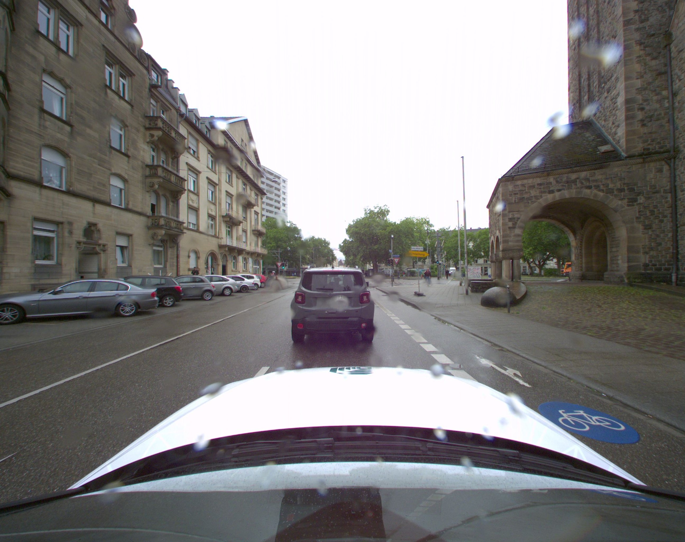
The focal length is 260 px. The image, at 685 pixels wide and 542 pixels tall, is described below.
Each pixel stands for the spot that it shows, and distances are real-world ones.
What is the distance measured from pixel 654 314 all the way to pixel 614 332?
2591mm

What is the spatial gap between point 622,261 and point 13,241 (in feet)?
94.7

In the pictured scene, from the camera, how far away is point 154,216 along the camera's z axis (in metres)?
19.9

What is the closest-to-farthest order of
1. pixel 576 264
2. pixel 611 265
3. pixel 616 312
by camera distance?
1. pixel 616 312
2. pixel 611 265
3. pixel 576 264

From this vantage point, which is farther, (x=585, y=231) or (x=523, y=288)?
(x=585, y=231)

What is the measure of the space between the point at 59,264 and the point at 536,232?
236ft

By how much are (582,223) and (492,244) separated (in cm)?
538

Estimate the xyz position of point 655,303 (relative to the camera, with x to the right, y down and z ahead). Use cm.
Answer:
(1033, 111, 858)

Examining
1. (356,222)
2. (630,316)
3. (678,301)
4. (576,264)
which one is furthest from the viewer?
(356,222)

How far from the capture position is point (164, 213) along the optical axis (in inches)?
823

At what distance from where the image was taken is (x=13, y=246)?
1115 centimetres

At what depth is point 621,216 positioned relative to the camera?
13.1m

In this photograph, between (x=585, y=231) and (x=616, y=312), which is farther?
(x=585, y=231)

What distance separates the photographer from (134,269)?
17.6m

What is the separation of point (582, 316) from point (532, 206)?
931cm

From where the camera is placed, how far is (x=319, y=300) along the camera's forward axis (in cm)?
507

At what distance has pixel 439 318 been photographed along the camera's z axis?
335 inches

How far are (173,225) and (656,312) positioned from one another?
2631 cm

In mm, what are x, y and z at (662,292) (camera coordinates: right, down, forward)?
(12778, 929, 10378)

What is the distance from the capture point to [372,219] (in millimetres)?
71600

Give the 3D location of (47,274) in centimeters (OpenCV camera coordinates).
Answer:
(-1451, 23, 1242)

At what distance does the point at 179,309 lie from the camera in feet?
39.8
